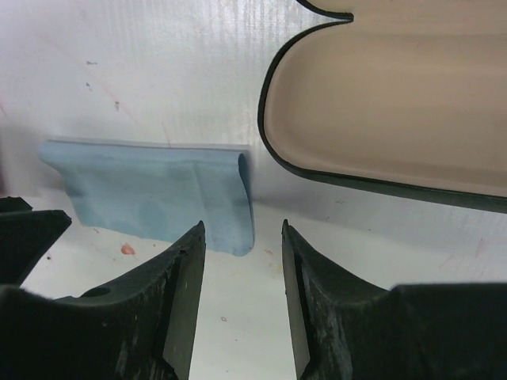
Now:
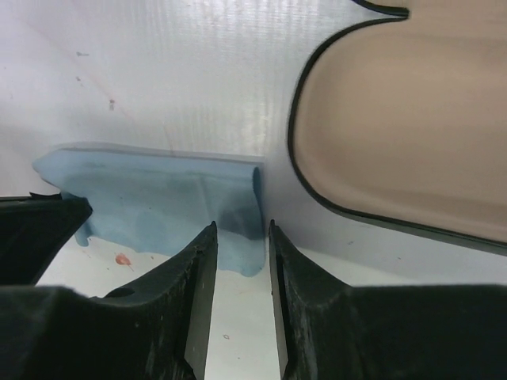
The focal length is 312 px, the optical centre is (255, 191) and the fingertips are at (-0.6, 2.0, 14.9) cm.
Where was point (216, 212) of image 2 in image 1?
[209, 196]
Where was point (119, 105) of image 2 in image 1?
[123, 106]
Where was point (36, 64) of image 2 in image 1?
[51, 73]
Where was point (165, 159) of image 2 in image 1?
[163, 150]
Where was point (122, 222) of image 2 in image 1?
[126, 212]
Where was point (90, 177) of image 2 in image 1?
[95, 168]
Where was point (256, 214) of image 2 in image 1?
[243, 195]
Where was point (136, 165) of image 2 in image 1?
[138, 157]
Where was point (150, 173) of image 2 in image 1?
[150, 164]
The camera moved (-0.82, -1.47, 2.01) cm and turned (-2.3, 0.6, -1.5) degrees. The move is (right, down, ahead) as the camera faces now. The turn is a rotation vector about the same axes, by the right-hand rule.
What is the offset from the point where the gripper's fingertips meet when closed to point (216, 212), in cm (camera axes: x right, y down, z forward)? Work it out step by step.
Same point in image 1: (209, 196)
Lens distortion: small
Without the rotation = (209, 196) rotated by (2.3, -0.6, 1.5) degrees = (206, 182)
Parallax in y = 182 - 212 = -30 px
Pixels from centre = 182 - 191 = -9 px
Depth = (focal length * move down - pixels from centre * move ahead) / parallax = (312 * (-1.47) - (-9) * 2.01) / (-30) = (-458.64 - (-18.09)) / (-30) = -440.55 / (-30) = 14.7 cm
Right of the camera = (x - centre x) * depth / focal length = (216 - 255) * 14.7 / 312 = -1.8 cm
Down from the camera = (y - centre y) * depth / focal length = (212 - 191) * 14.7 / 312 = 1.0 cm
From the fingertips = (right, down, depth) - fingertips = (-1.8, 1.0, 14.7) - (-0.6, 2.0, 14.9) = (-1.2, -1.0, -0.2) cm
If I closed now, would that point be between the fingertips? maybe
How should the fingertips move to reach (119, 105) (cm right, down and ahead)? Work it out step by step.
Same point in image 1: (123, 106)
Lens distortion: small
Without the rotation = (123, 106) rotated by (2.3, -0.6, 1.5) degrees = (120, 88)
Parallax in y = 88 - 105 = -17 px
Pixels from centre = 88 - 191 = -103 px
Depth = (focal length * move down - pixels from centre * move ahead) / parallax = (312 * (-1.47) - (-103) * 2.01) / (-17) = (-458.64 - (-207.03)) / (-17) = -251.61 / (-17) = 14.8 cm
Right of the camera = (x - centre x) * depth / focal length = (119 - 255) * 14.8 / 312 = -6.5 cm
Down from the camera = (y - centre y) * depth / focal length = (105 - 191) * 14.8 / 312 = -4.1 cm
From the fingertips = (right, down, depth) - fingertips = (-6.5, -4.1, 14.8) - (-0.6, 2.0, 14.9) = (-5.9, -6.1, -0.1) cm
If I closed now, would that point be between the fingertips? no
